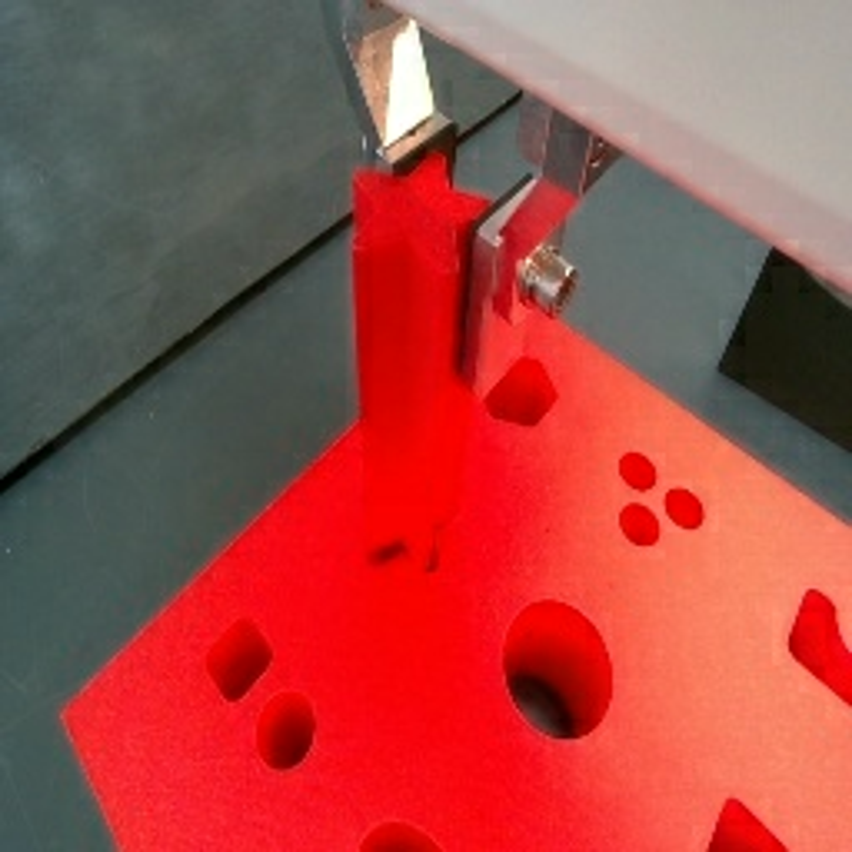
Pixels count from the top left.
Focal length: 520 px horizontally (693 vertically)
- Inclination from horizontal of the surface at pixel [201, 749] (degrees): 1 deg
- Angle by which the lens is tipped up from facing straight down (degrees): 42 deg
